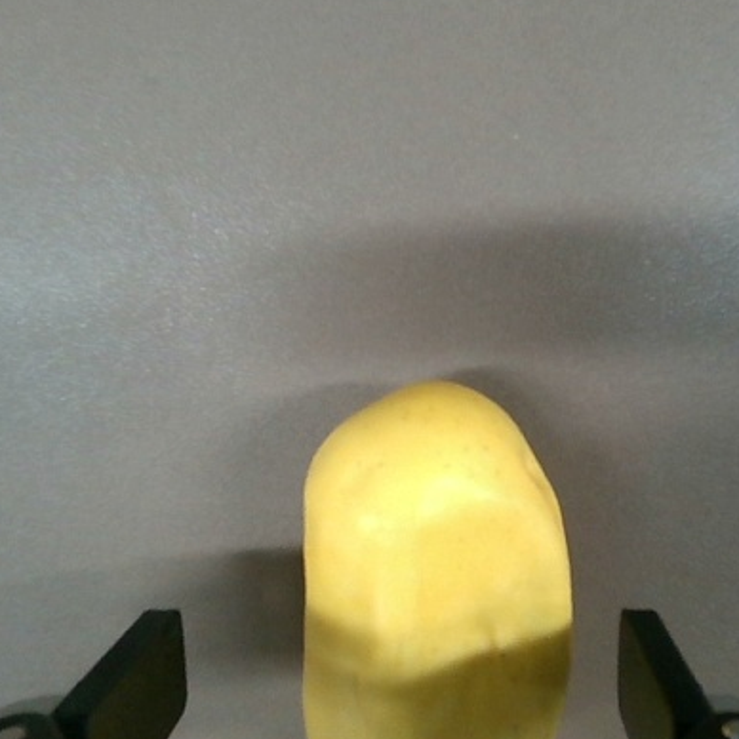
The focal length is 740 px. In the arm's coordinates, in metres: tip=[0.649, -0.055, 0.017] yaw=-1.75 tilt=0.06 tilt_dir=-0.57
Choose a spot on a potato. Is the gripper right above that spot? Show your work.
Potato: at (437, 591)
Where the gripper would land: (403, 658)
Gap right in the image ≈ 0.008 m
Gap up in the image ≈ 0.028 m
Image right, in the arm's axes = (cos(yaw), sin(yaw)) = (cos(-1.75), sin(-1.75)) = (-0.178, -0.984)
Image up, in the arm's axes = (-sin(yaw), cos(yaw)) = (0.984, -0.178)
Move = gap right × image right + gap up × image up = 0.008 × (-0.178, -0.984) + 0.028 × (0.984, -0.178) = (0.026, -0.013) m
Target = tip + move = (0.649, -0.055) + (0.026, -0.013) = (0.675, -0.068) m
Length of the move = √(0.026² + (-0.013)²) = 0.029 m
Lined up (within 0.02 m)? 0.029 ≥ 0.02, so no
